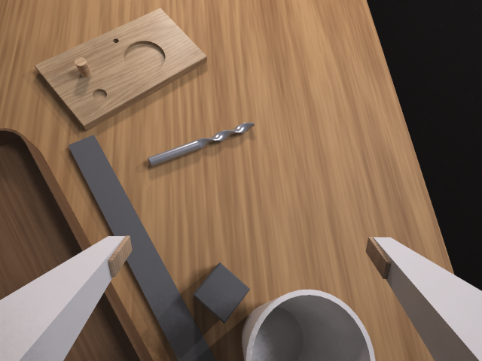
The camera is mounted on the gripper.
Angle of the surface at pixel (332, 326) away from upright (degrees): 8
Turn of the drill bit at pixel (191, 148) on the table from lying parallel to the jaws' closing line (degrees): 27
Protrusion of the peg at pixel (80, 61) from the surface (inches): 0.6
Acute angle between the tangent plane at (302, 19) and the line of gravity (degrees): 90
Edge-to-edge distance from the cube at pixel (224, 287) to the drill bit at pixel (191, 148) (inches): 3.9
